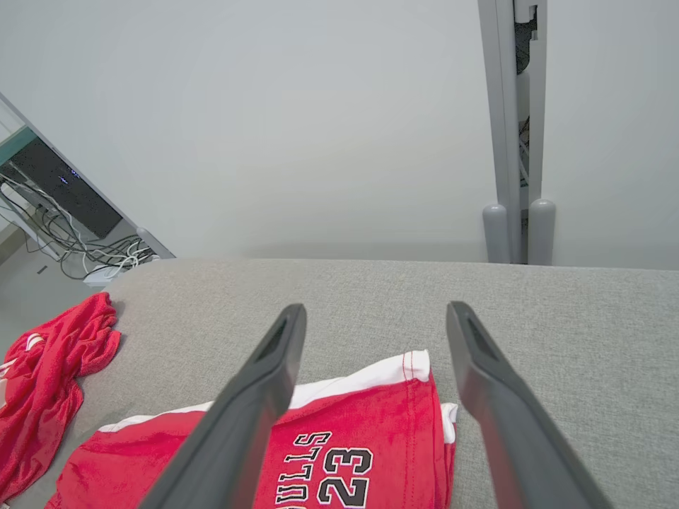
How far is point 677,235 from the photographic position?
45.8 centimetres

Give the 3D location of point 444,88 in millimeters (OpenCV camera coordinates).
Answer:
(136, -215, 455)

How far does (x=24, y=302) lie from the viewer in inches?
59.26

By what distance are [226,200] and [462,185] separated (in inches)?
19.82

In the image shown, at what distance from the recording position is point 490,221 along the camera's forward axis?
562 millimetres

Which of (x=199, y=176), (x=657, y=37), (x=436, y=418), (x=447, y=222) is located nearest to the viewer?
(x=436, y=418)

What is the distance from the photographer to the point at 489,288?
1.000 feet

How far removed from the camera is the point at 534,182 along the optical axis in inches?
19.81

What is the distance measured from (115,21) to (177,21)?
11.6 cm

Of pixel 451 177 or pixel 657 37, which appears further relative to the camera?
pixel 451 177

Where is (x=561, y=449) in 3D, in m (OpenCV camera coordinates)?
(0.040, 0.035, 0.057)

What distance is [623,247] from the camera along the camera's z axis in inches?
20.05

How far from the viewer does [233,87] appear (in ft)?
1.896

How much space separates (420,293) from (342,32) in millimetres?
350

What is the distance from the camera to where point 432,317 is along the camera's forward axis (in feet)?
0.980

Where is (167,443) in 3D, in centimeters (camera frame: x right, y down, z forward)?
(-13.3, 14.6, 26.6)

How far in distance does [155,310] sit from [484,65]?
1.709 feet

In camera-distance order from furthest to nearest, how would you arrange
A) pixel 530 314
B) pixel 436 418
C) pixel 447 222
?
pixel 447 222, pixel 530 314, pixel 436 418

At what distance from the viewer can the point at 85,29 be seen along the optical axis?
23.61 inches

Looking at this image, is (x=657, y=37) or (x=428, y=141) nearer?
(x=657, y=37)

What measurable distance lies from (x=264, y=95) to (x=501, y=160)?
0.372m

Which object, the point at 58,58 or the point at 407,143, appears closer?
the point at 407,143

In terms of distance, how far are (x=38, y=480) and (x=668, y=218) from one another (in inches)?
32.52
